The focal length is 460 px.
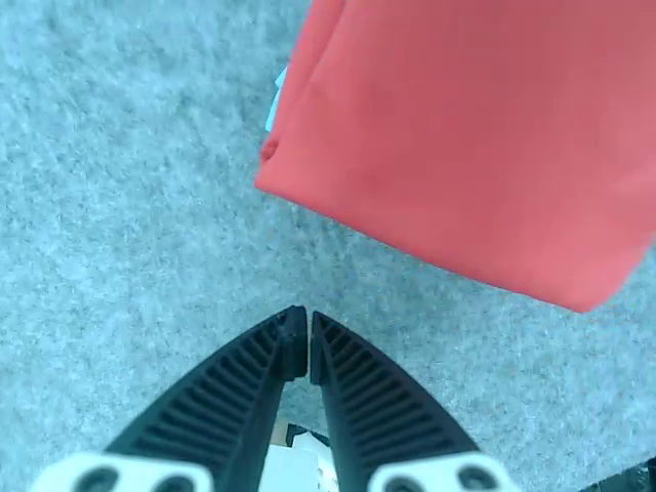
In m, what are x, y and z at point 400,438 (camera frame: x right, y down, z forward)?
(0.012, 0.036, 0.086)

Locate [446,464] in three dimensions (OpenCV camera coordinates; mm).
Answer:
(18, 36, 75)

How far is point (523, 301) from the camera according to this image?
25.5cm

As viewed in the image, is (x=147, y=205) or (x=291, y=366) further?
(x=147, y=205)

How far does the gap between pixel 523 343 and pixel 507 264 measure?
108 mm

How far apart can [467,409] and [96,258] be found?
22.1cm

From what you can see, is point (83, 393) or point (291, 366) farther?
point (83, 393)

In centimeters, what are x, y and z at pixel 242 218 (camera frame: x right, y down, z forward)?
(-5.0, -1.5, 24.2)

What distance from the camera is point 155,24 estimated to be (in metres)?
0.22

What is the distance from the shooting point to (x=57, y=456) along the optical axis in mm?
272

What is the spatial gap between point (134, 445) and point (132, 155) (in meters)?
0.19

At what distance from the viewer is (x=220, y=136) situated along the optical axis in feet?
0.76

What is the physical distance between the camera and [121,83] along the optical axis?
0.23m

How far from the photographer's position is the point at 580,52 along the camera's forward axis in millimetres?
150

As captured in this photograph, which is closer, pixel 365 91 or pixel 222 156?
pixel 365 91

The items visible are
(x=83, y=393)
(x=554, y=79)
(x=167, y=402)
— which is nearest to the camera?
(x=167, y=402)

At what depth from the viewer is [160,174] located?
0.24 m

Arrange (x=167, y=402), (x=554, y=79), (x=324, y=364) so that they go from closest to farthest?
1. (x=167, y=402)
2. (x=324, y=364)
3. (x=554, y=79)

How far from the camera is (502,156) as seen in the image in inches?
6.34

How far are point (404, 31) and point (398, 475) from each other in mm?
139

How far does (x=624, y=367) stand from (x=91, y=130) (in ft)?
1.03

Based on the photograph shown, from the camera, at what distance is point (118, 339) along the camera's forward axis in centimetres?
25.6

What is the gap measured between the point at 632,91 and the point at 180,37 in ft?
0.63
